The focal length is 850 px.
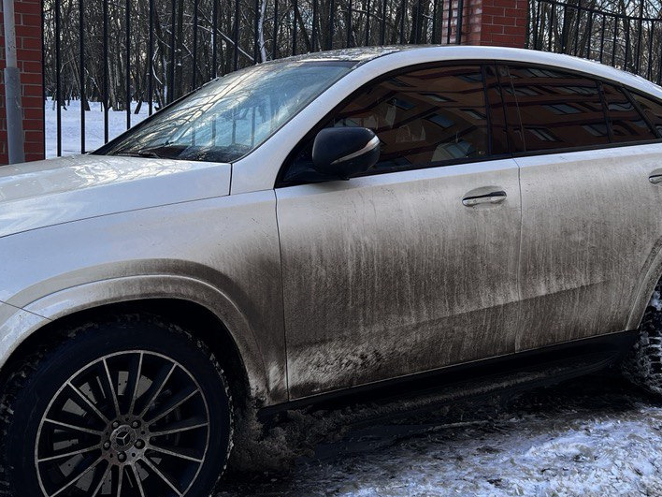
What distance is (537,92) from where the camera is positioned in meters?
4.05

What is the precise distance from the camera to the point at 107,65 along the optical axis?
766cm

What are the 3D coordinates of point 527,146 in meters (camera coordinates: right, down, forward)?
(0.89, -0.46, 3.90)

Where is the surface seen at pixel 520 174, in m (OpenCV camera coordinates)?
(0.83, -0.32, 3.77)

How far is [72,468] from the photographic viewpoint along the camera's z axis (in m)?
2.76

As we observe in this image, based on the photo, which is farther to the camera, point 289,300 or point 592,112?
point 592,112

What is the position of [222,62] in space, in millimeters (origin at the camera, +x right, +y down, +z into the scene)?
(-4082, -6956, 31504)

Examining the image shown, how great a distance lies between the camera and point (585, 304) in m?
3.96

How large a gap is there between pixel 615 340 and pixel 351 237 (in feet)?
5.38

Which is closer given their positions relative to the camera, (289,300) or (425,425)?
(289,300)

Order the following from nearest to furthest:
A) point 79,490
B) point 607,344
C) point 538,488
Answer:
point 79,490 < point 538,488 < point 607,344

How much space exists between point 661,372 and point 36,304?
309 centimetres

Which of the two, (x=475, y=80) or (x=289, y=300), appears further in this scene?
(x=475, y=80)

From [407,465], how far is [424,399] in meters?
0.34

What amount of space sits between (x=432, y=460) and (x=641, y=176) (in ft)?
5.60

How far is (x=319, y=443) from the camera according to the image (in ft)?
11.8

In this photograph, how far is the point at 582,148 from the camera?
406 centimetres

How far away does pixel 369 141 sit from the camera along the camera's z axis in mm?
3142

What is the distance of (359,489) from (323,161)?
132 centimetres

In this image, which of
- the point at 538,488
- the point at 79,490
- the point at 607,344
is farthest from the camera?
the point at 607,344

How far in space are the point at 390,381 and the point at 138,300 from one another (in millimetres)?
1141

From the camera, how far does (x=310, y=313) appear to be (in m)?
3.17

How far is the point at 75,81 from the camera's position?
44723 millimetres
